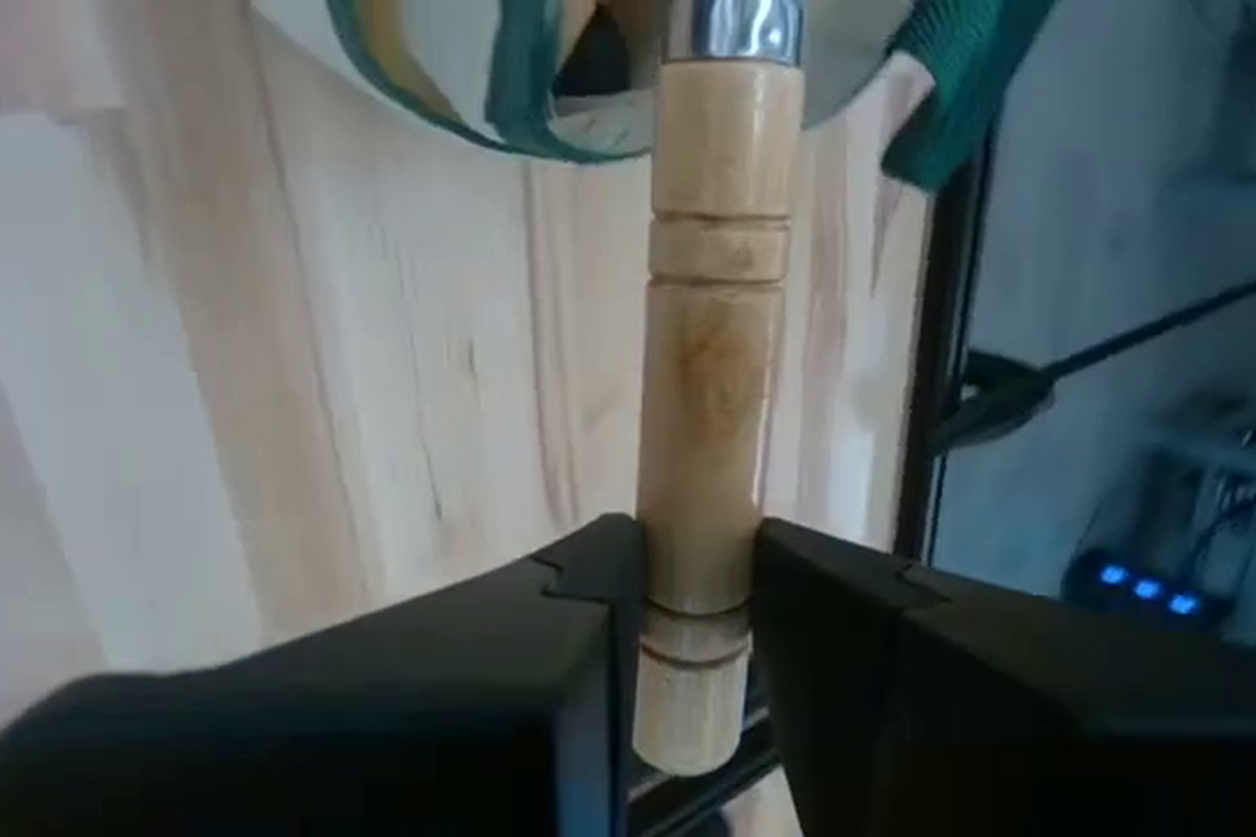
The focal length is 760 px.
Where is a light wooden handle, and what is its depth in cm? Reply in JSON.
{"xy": [729, 103], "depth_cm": 7.3}
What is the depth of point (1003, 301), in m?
2.134
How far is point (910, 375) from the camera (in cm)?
43.2
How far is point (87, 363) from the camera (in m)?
0.201
